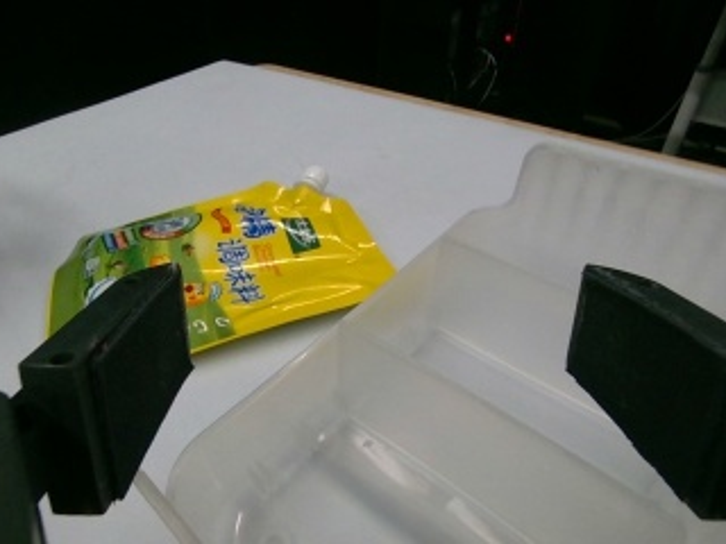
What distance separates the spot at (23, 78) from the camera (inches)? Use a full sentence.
In this image, the depth of the spot at (23, 78) is roughly 38.8 in.
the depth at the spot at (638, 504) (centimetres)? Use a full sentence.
From where the picture was taken, the spot at (638, 504) is about 14.1 cm away.
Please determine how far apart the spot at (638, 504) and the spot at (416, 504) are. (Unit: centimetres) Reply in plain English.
Straight-line distance, the spot at (638, 504) to the spot at (416, 504): 8.8 cm.
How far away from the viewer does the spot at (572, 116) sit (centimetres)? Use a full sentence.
The spot at (572, 116) lies at roughly 163.5 cm from the camera.
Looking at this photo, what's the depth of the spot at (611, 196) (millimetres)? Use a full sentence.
In this image, the depth of the spot at (611, 196) is roughly 240 mm.
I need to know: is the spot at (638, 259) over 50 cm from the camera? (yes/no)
no
